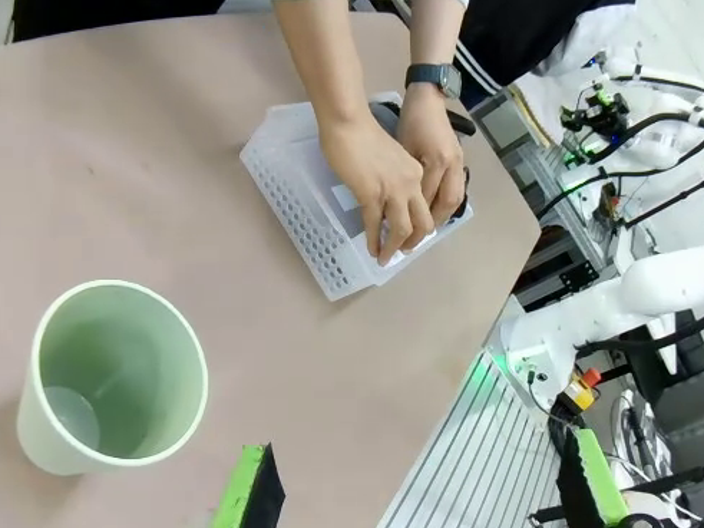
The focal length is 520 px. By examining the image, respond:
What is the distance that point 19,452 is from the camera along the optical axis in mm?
288

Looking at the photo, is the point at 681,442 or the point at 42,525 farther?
the point at 681,442

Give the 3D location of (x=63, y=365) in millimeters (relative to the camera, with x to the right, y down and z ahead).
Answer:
(-188, 63, 299)

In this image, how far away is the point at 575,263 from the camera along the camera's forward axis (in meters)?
2.099

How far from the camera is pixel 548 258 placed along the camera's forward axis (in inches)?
89.17

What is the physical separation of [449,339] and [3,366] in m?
0.533

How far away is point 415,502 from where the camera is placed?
0.699m

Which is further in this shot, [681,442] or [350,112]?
[681,442]

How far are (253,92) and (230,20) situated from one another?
0.133 metres

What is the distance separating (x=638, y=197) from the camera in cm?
248.6

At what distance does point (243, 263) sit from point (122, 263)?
126mm

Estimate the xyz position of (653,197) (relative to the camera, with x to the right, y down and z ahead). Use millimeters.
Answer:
(1600, -376, 2446)

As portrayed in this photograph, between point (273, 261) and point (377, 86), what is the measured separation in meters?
0.458

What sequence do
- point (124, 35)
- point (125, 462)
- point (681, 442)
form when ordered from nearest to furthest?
point (125, 462) < point (124, 35) < point (681, 442)

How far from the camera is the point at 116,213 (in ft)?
1.393

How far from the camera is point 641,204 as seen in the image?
2503 mm

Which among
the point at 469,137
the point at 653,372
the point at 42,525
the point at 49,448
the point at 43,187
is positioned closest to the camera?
the point at 49,448

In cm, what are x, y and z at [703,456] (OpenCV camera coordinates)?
(221.6, 120.1, 259.7)

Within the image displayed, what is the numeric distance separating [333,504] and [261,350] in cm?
15.8

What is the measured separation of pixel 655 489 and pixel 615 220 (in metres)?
1.732

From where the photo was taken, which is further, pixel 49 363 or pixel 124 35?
pixel 124 35

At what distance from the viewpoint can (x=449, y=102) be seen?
103.7cm

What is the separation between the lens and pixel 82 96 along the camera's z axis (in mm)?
444
